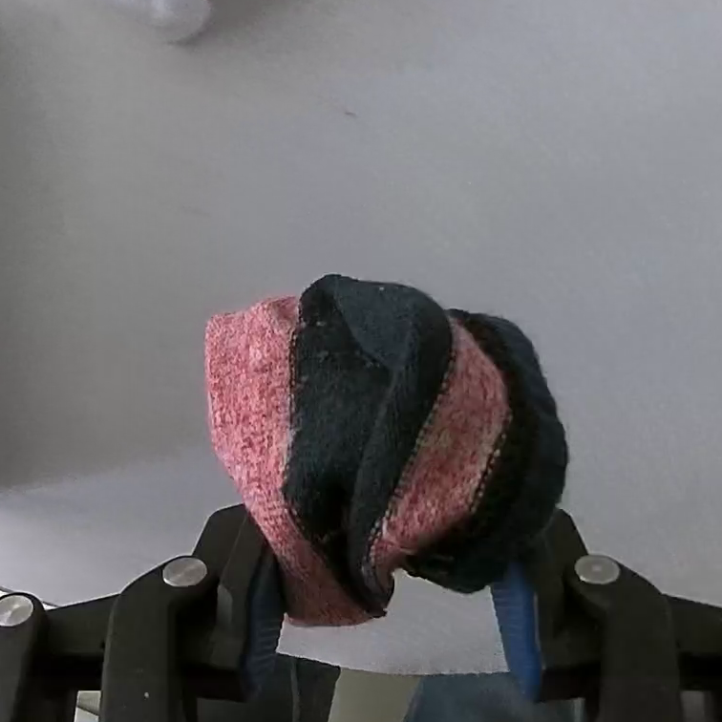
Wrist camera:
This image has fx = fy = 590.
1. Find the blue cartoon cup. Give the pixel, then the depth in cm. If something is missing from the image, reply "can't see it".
can't see it
2. Give me the range from the camera to the rolled pink-navy knit sock at [384, 440]. Report lengths in cm. Leave out the unit. If something is missing from the image, reply "can't see it".
7.7
